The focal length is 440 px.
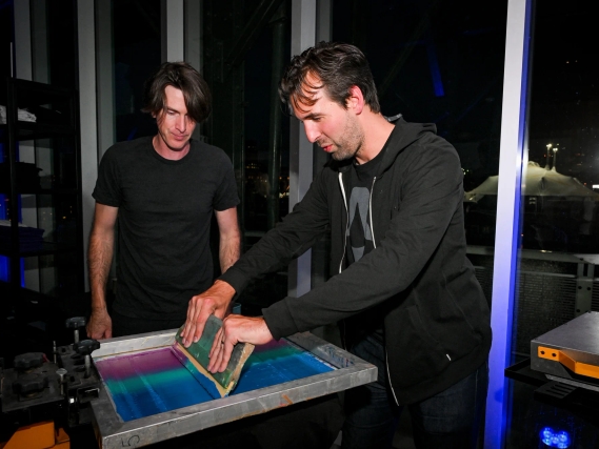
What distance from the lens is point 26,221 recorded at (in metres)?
3.88

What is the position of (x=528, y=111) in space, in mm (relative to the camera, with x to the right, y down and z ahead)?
(980, -481, 1906)

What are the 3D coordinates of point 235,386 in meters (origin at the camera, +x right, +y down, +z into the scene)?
(-0.14, 0.36, 1.00)

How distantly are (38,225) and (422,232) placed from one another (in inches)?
151

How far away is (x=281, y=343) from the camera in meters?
1.33

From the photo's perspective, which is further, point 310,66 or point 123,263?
point 123,263

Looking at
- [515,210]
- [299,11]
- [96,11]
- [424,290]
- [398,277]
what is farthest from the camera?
[96,11]

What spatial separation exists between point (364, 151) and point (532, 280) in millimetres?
1201

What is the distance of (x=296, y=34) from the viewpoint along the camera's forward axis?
7.68 feet

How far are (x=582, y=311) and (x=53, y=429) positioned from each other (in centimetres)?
208

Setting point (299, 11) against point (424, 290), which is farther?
point (299, 11)

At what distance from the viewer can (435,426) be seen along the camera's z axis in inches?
53.5

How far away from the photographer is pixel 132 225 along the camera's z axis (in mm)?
1930

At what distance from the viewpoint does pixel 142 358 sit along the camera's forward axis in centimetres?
121

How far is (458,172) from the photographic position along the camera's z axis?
1174 mm

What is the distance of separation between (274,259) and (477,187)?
1115 mm

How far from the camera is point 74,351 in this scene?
3.45 feet

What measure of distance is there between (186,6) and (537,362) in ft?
9.61

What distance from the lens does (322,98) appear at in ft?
4.20

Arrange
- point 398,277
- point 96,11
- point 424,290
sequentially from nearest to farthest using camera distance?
point 398,277, point 424,290, point 96,11

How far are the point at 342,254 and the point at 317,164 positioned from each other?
1.10 meters

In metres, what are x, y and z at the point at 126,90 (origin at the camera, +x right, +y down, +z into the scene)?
(-1.43, -1.11, 3.65)

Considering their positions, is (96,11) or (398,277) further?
(96,11)
